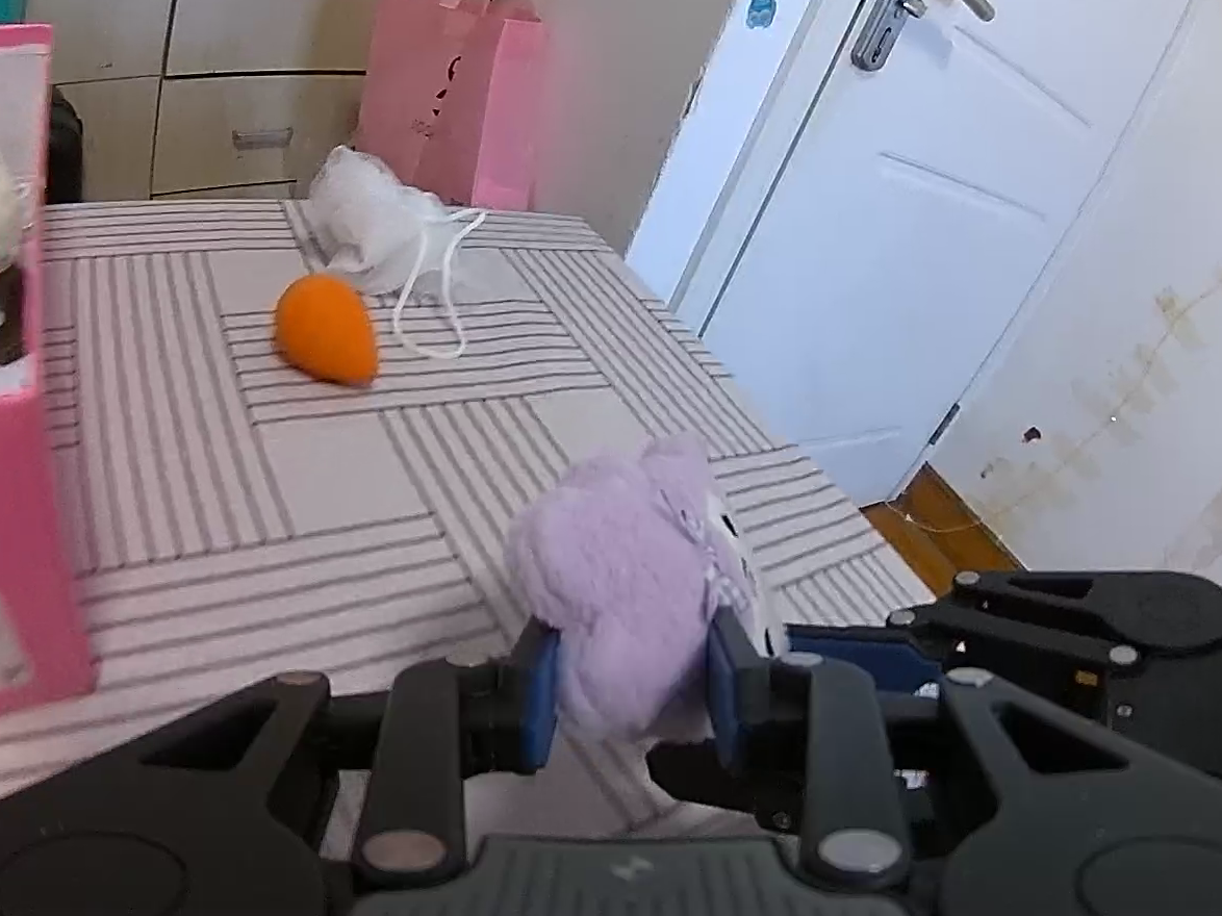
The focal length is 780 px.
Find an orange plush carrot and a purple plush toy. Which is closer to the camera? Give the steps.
Orange plush carrot: pixel (329, 328), depth ~ 30.0 cm
Purple plush toy: pixel (619, 592), depth ~ 14.0 cm
Depths: 14.0 < 30.0
Answer: purple plush toy
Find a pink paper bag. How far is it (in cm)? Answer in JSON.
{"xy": [458, 99], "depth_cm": 79.3}
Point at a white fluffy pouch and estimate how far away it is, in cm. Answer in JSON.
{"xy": [374, 223], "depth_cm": 35.1}
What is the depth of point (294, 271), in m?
0.370
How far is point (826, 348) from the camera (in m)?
1.065
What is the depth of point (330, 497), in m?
0.271
